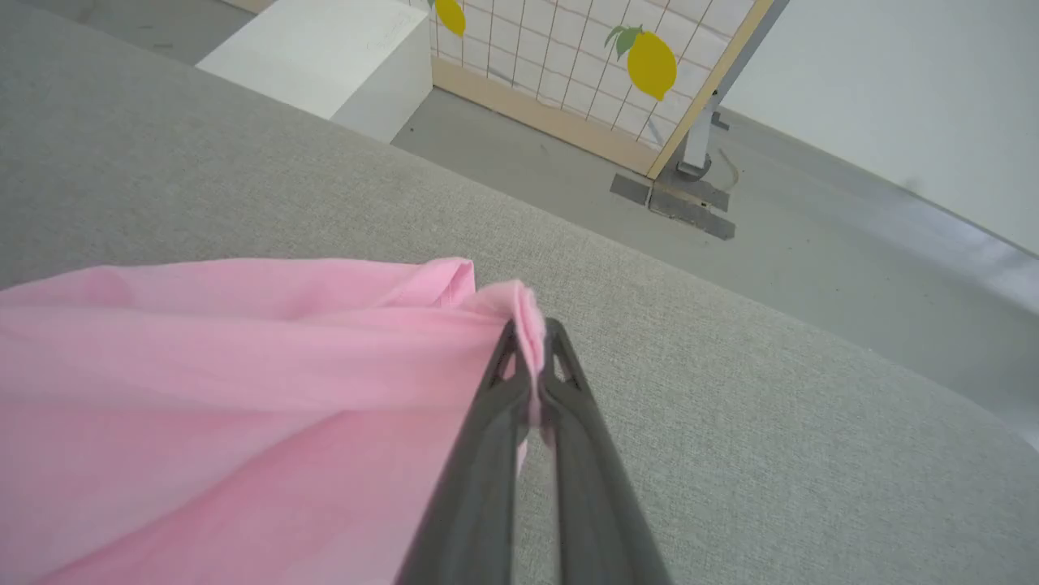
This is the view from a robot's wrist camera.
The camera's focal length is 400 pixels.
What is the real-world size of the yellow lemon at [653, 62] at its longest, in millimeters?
123 mm
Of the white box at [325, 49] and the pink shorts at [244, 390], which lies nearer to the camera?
The pink shorts
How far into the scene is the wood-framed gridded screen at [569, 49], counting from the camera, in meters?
0.630 m
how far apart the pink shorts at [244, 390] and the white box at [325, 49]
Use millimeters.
629 mm
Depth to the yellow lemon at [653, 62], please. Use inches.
23.5 in
